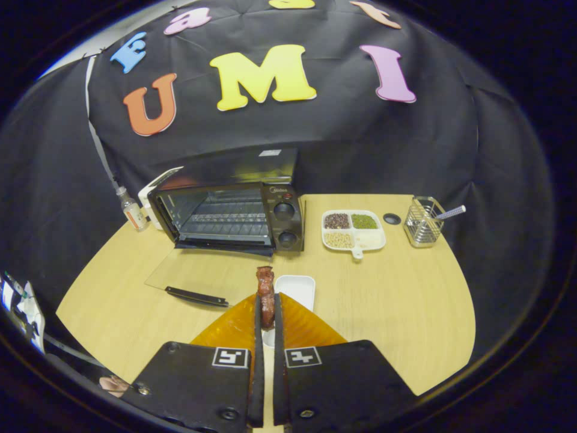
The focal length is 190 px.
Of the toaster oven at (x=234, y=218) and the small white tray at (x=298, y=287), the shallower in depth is the small white tray.
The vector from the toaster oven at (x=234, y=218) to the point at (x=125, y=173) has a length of 75.2 cm.
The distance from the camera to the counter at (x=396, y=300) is 28.4 cm.
